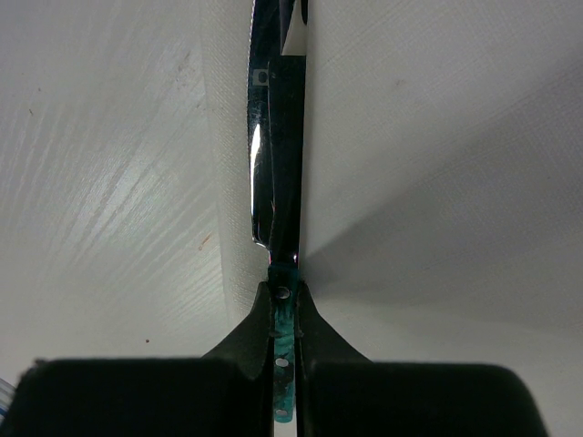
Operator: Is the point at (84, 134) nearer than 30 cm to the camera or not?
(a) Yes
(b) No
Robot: (a) Yes
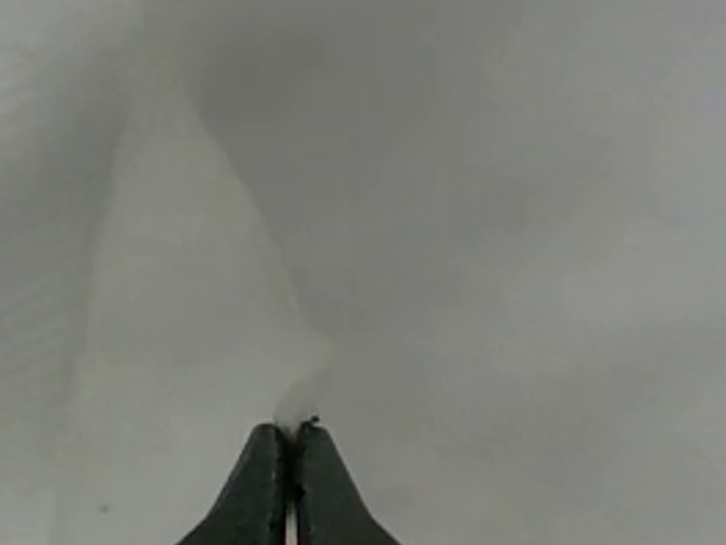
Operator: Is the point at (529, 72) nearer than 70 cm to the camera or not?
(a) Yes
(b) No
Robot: (a) Yes
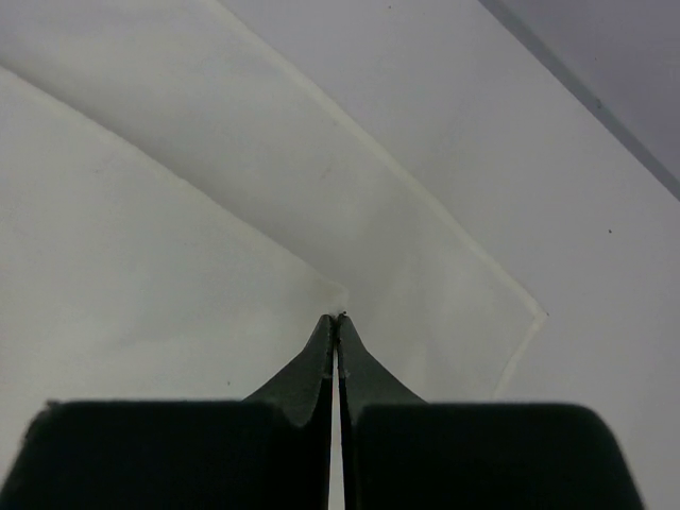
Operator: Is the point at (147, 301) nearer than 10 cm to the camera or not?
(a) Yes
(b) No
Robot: (b) No
